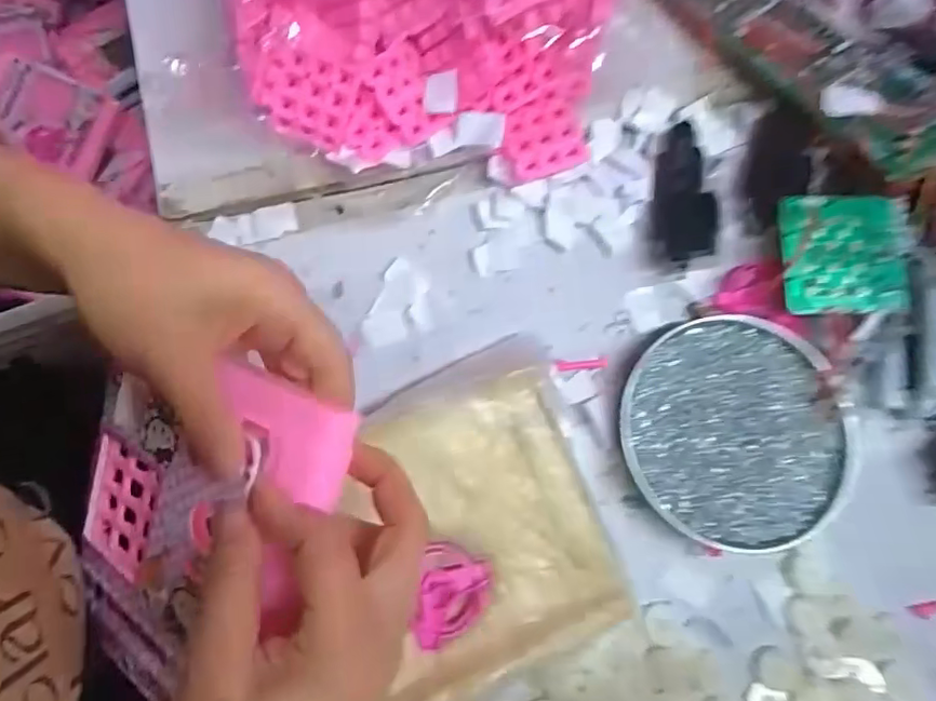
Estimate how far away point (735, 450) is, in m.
0.36
